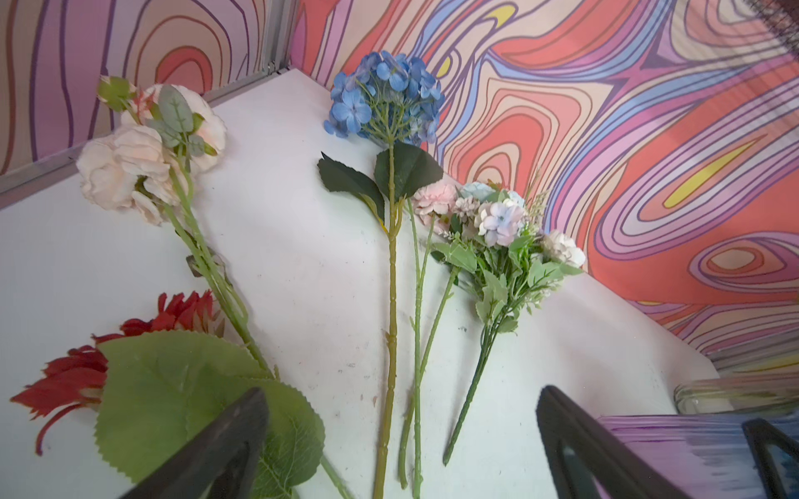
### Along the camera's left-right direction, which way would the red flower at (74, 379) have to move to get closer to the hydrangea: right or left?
right

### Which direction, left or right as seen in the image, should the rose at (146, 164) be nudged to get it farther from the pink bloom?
left

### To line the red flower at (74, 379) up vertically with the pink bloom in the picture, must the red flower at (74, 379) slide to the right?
yes

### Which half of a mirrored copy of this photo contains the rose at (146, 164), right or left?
right

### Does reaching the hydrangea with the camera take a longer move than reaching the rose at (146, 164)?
yes

